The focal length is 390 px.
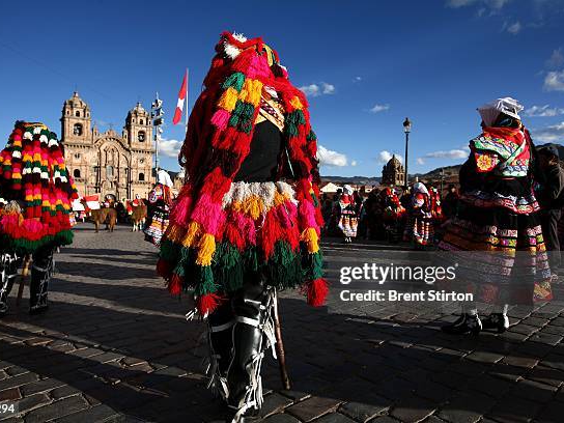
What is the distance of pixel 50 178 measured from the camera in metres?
4.36

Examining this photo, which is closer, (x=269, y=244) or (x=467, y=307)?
(x=269, y=244)

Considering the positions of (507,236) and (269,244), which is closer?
(269,244)

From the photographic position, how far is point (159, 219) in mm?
7885

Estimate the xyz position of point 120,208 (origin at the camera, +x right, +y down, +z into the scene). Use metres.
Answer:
(-15.24, -0.25, 36.22)

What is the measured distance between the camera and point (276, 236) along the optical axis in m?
2.11

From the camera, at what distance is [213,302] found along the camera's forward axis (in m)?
2.01

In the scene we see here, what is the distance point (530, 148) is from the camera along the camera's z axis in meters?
3.83

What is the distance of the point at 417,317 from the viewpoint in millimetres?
4505

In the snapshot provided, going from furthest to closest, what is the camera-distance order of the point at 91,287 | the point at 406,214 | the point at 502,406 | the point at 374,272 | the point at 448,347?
the point at 406,214 > the point at 374,272 > the point at 91,287 > the point at 448,347 > the point at 502,406

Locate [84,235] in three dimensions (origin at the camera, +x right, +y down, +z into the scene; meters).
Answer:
(-9.21, 1.13, 17.81)

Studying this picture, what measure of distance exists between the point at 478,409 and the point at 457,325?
1.63 metres

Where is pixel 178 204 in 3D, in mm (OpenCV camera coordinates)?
(-564, -37, 2103)

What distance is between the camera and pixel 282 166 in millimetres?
2374

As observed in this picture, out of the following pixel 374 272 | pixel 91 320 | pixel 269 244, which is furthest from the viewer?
pixel 374 272

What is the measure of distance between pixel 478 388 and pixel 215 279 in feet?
6.66

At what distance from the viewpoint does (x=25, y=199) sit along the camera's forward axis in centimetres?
420

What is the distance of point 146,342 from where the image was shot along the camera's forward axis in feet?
11.7

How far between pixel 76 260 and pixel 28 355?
6455 millimetres

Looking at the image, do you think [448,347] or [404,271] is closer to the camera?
[448,347]

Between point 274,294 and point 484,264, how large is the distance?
2268 mm

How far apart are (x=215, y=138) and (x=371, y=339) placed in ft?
8.61

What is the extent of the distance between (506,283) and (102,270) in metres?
7.15
